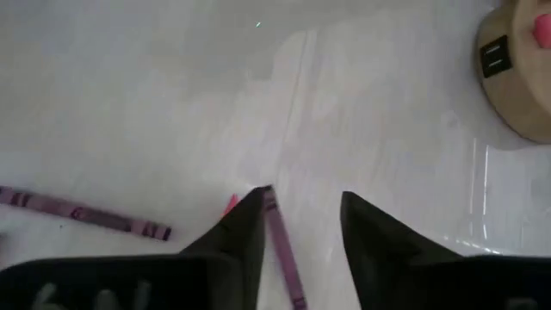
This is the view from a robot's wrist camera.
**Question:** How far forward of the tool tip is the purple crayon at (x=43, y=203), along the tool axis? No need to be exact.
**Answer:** 28mm

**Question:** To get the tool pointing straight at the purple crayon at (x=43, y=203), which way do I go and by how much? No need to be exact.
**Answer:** 131mm to the left, 17mm down

